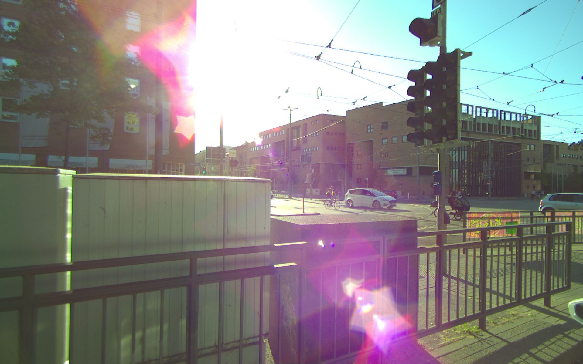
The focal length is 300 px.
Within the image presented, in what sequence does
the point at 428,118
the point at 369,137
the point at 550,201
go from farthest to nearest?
the point at 369,137 > the point at 550,201 > the point at 428,118

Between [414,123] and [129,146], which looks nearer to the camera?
[414,123]

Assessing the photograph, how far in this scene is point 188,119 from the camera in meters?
27.4

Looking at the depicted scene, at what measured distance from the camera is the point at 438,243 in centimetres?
861

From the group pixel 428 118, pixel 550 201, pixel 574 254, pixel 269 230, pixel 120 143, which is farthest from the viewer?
pixel 120 143

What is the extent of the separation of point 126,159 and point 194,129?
20.5 feet

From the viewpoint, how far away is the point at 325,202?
24.5m

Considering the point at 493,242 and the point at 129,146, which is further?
the point at 129,146

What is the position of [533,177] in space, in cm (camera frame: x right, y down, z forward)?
(6145, -160, 7650)

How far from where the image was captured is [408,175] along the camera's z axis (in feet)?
209

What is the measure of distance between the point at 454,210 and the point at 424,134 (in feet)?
43.1

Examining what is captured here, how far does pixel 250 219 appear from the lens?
45.9ft

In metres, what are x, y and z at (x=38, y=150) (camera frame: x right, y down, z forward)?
(-18.98, -2.39, 22.22)

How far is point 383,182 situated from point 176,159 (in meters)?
44.9

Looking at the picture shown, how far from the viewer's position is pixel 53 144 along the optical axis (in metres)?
22.7

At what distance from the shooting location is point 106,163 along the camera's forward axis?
24219 millimetres

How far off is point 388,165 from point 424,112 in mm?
65327

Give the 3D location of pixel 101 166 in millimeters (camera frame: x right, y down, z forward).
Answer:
(-15502, -1366, 24087)

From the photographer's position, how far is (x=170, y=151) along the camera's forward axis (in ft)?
87.6

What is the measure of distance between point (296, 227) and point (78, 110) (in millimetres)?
8936

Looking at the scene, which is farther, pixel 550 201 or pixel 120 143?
pixel 120 143

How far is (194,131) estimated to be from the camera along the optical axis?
27650 mm

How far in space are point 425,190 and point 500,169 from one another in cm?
1986
